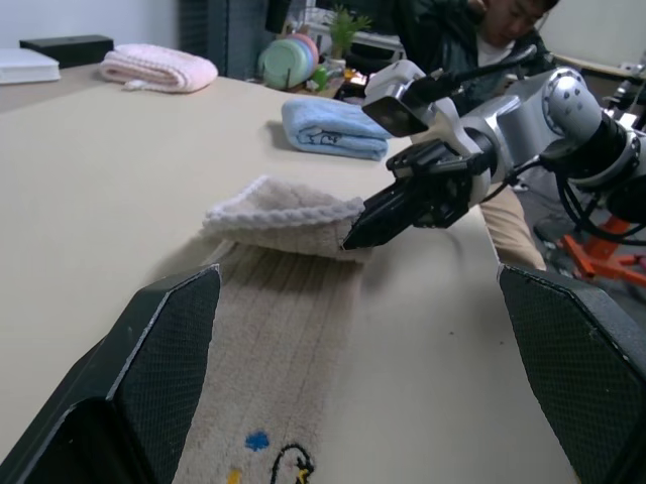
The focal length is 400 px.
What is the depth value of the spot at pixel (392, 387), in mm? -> 228 mm
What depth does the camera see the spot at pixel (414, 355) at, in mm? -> 253 mm
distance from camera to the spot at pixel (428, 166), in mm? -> 276 mm
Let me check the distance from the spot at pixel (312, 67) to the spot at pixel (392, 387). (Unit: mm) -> 1396 mm
